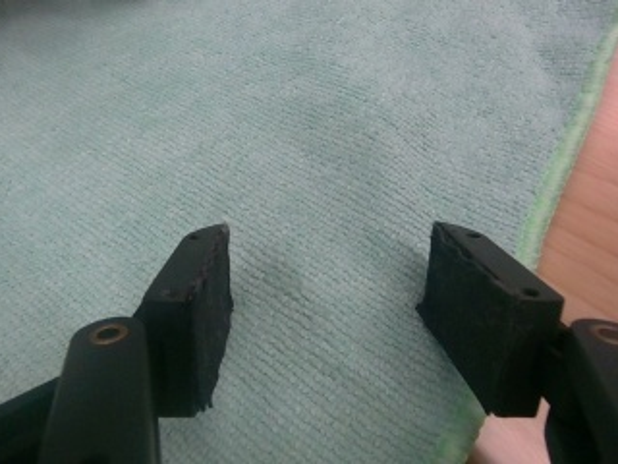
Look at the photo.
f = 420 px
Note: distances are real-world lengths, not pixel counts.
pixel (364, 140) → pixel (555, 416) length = 97 millimetres.
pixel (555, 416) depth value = 66 millimetres.
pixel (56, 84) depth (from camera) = 165 millimetres.
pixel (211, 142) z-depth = 146 millimetres.
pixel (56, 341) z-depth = 97 millimetres.
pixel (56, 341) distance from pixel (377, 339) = 76 millimetres.
